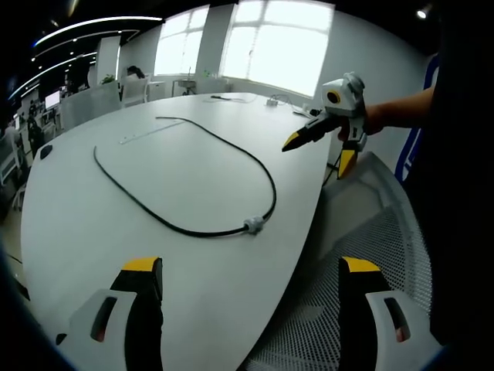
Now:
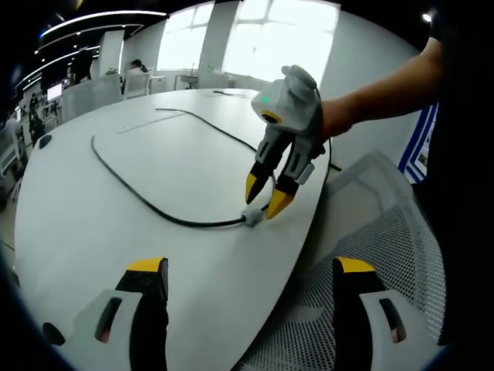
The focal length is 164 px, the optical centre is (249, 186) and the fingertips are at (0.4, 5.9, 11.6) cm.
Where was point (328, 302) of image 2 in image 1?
[329, 301]
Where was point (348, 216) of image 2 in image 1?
[346, 217]
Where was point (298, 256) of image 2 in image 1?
[298, 260]
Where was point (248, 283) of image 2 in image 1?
[251, 287]
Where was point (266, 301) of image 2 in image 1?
[268, 302]
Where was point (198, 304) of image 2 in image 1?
[200, 309]
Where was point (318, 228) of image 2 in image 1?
[318, 230]
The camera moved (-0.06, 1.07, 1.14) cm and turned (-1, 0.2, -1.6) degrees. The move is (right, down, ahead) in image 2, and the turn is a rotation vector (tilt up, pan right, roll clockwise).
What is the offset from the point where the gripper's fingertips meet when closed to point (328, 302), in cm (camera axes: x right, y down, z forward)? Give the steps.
Match in image 1: (329, 301)
Lens distortion: too large to triangulate
Estimated depth: about 13.3 cm
Right of the camera: about 8.8 cm
Down from the camera: about 13.0 cm
From the fingertips = (right, down, depth) - fingertips = (8.8, 13.0, 13.3) - (0.4, 5.9, 11.6) = (8.4, 7.1, 1.7) cm
Would the fingertips close on that exact spot? no
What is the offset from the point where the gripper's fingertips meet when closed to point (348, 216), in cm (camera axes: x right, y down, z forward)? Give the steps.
Match in image 1: (346, 217)
Lens distortion: too large to triangulate
Estimated depth: about 25.7 cm
Right of the camera: about 18.1 cm
Down from the camera: about 5.5 cm
From the fingertips = (right, down, depth) - fingertips = (18.1, 5.5, 25.7) - (0.4, 5.9, 11.6) = (17.7, -0.4, 14.1) cm
Would the fingertips close on that exact spot? no
